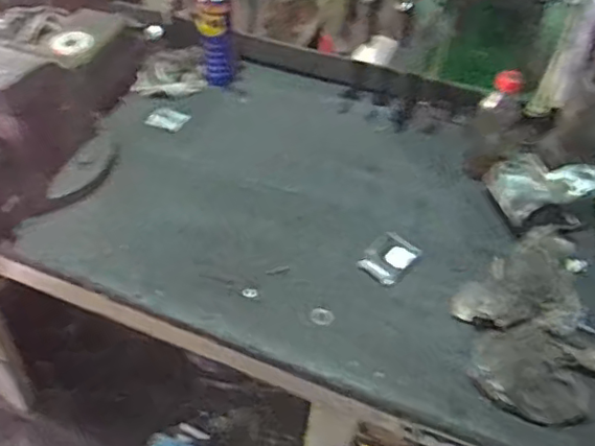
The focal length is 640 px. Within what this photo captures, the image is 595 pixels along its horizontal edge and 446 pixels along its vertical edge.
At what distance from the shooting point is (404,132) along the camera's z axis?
1.14 metres

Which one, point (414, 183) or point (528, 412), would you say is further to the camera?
point (414, 183)

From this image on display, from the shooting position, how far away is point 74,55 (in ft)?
3.36

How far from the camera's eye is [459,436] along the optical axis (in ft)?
2.66

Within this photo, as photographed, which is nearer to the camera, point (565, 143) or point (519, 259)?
point (519, 259)

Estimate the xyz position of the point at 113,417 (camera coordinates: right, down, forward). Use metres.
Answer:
(-0.419, 0.442, 1.411)

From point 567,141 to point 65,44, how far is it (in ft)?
2.70

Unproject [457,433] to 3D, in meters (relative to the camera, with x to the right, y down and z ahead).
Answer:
(0.191, 0.257, 0.815)

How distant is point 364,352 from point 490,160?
393 mm

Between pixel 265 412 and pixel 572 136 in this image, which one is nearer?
pixel 572 136

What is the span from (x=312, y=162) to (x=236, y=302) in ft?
1.00

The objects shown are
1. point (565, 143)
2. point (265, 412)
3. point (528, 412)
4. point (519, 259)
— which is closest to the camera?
point (528, 412)

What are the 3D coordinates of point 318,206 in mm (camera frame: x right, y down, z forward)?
(30, -27, 1046)

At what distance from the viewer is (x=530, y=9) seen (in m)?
1.22

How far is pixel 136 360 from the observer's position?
1394 millimetres

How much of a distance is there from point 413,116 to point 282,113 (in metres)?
0.23

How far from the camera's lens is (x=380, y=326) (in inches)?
35.66

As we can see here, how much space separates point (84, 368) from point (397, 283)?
811 millimetres

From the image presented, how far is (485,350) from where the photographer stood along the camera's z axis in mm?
874

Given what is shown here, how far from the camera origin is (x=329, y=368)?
0.86 metres

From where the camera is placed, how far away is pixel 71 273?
91.7 cm

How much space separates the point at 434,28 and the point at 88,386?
1033mm

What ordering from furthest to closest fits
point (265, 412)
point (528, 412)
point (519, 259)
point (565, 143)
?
point (265, 412), point (565, 143), point (519, 259), point (528, 412)
